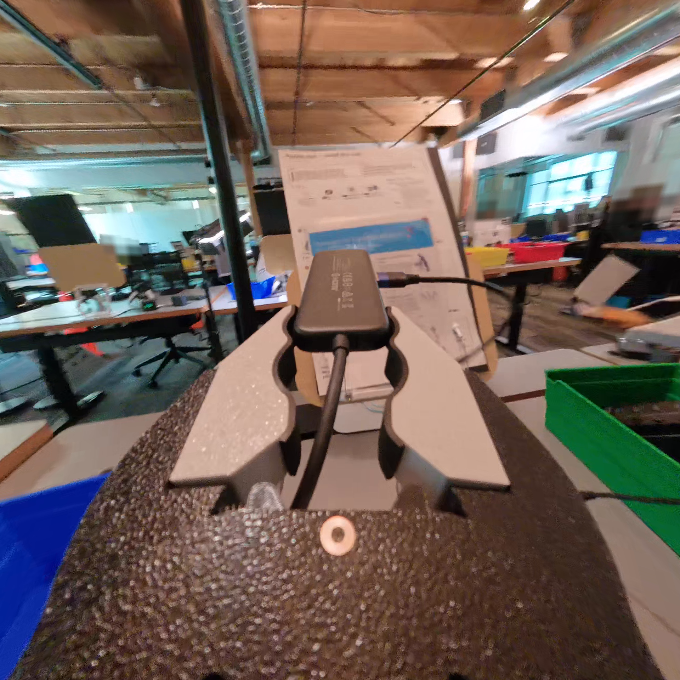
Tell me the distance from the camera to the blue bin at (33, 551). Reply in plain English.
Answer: I'd estimate 309 millimetres.
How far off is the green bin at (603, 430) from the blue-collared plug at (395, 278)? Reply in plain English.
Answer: Around 389 millimetres, point to point.
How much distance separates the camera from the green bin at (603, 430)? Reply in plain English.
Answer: It's about 363 millimetres away.
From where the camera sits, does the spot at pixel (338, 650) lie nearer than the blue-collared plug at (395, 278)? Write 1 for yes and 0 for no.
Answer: 1
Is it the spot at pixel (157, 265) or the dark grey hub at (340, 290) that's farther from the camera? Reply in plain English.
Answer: That would be the spot at pixel (157, 265).
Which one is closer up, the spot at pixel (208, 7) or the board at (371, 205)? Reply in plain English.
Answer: Pretty sure it's the board at (371, 205).
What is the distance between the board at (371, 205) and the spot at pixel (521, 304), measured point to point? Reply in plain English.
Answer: 2338 millimetres
